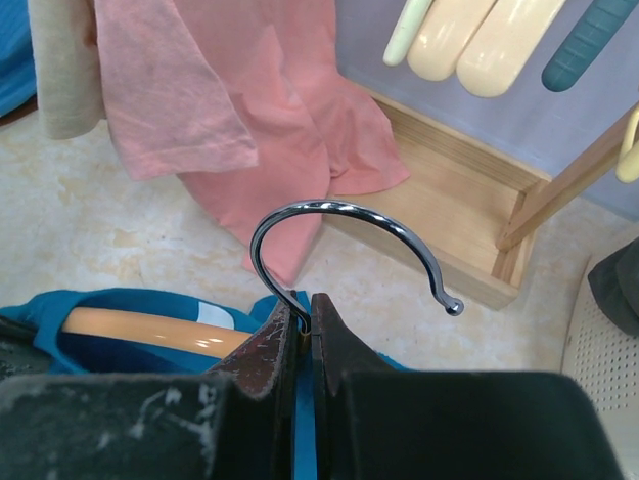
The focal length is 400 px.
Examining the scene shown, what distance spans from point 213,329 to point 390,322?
0.40m

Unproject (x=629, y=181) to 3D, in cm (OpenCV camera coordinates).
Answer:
(14.4, -2.7, 18.4)

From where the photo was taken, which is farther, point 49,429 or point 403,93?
point 403,93

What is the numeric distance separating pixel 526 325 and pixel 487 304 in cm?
6.3

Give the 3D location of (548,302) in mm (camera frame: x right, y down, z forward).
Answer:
(333, 91, 577)

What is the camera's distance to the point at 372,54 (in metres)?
0.72

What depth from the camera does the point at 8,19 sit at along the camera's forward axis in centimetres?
57.7

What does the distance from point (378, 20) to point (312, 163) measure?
0.30 m

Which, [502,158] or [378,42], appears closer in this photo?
[502,158]

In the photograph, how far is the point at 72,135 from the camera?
13.99 inches

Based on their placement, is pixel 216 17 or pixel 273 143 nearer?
pixel 216 17

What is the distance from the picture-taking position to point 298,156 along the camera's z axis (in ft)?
1.84

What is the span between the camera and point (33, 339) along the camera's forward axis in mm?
164

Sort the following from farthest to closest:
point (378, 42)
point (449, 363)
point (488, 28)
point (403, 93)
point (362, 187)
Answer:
point (403, 93)
point (378, 42)
point (362, 187)
point (449, 363)
point (488, 28)

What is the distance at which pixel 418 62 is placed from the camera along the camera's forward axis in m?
0.20

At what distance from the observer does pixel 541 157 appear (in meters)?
0.71

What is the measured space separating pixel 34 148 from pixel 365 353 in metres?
0.69

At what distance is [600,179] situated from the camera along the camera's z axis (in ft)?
2.21

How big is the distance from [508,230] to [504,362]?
0.19 meters

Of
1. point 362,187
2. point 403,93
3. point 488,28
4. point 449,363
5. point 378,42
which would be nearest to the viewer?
point 488,28

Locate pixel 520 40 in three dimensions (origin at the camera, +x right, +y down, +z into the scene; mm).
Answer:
(86, -85, 170)

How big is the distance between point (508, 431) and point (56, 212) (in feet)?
2.12

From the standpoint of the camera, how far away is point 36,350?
0.531 feet
